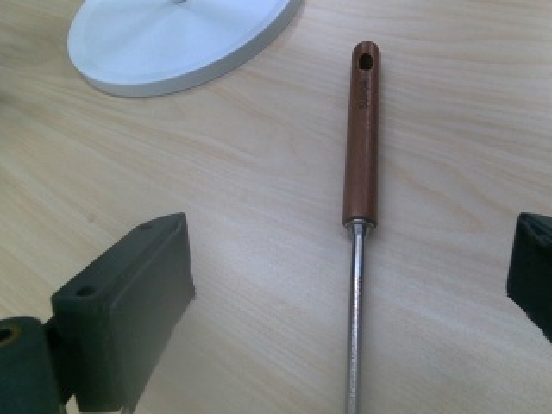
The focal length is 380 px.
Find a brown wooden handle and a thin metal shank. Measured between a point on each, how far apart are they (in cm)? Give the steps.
Brown wooden handle: at (363, 142), depth ≈ 19.6 cm
Thin metal shank: at (359, 226), depth ≈ 17.6 cm
Offset across the image ≈ 4.3 cm
Depth offset = 19.6 − 17.6 = 2.0 cm
Distance = √(offset across the image² + depth offset²) = √(4.3² + 2.0²) = 4.7 cm
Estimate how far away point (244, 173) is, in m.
0.222
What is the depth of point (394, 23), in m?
0.262
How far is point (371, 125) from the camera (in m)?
0.202
